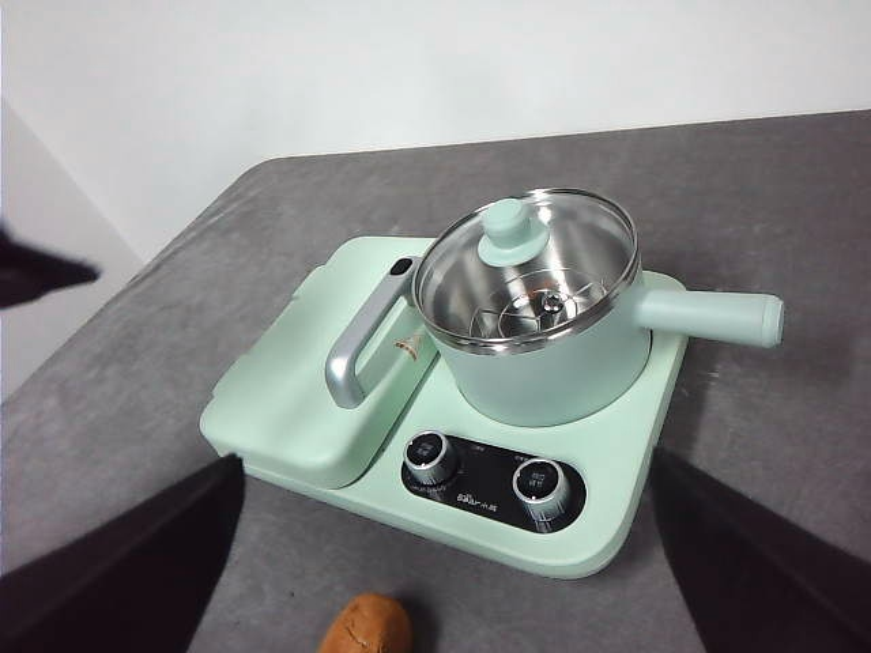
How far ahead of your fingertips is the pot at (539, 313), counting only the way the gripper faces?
I'd say 11.5 in.
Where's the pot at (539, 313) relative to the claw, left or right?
Going by the photo, right.
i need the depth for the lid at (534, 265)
The depth is 16.4 in.
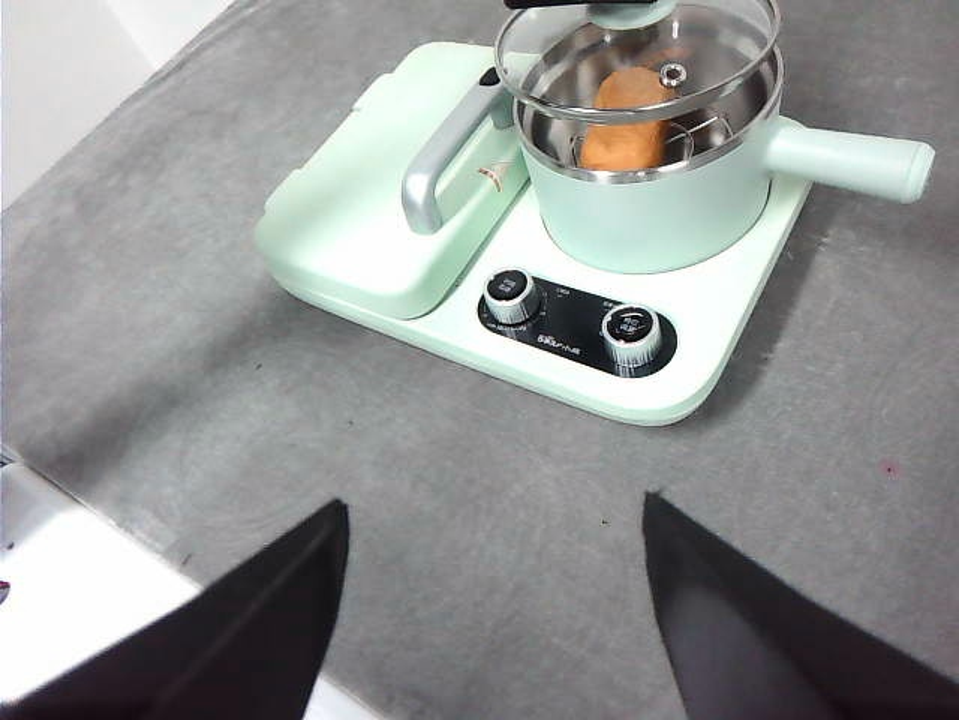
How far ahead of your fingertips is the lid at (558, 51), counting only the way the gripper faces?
I'd say 14.4 in.
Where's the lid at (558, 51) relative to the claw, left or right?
Going by the photo, right.
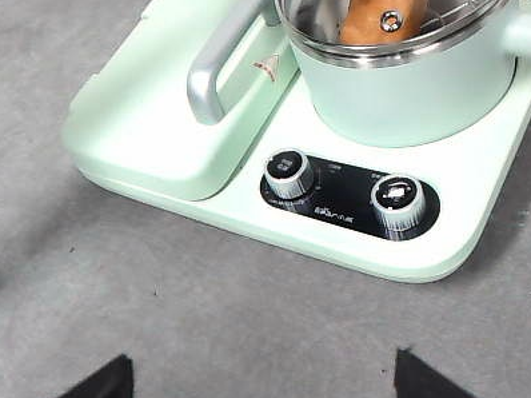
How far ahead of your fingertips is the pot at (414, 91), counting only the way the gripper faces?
I'd say 11.2 in.
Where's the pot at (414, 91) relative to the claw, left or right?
Going by the photo, right.
